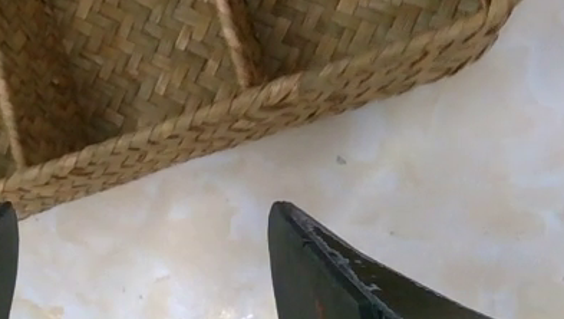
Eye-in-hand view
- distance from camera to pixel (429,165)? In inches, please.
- In this image, the depth of pixel (429,165) is roughly 9.7 inches.
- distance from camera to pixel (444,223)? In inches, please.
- Measured from the camera, pixel (444,223) is 9.7 inches away.
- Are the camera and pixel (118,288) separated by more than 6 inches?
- yes
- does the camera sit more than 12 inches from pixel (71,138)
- no
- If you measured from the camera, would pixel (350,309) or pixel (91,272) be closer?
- In the depth comparison of pixel (350,309) and pixel (91,272), the closer one is pixel (350,309).
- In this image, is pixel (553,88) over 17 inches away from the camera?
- no
